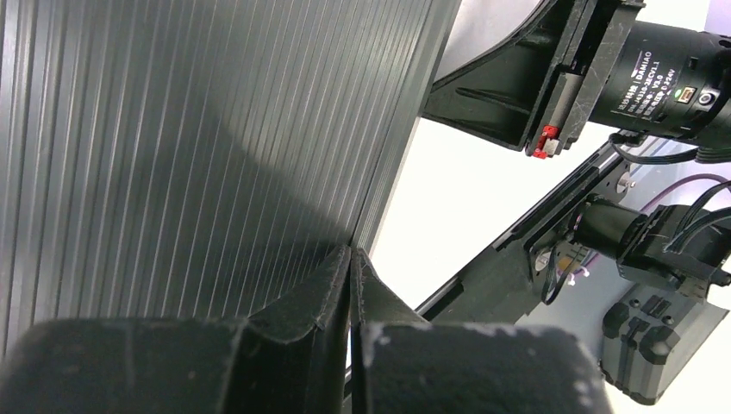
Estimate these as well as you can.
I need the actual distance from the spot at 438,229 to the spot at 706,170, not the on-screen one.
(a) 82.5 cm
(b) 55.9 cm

b

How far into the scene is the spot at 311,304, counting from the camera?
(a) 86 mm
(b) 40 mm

a

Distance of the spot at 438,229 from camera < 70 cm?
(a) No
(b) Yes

b

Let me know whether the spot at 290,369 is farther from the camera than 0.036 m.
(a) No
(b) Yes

b

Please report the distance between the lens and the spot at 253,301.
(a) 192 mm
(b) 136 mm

b

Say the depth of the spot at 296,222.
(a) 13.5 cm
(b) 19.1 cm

a

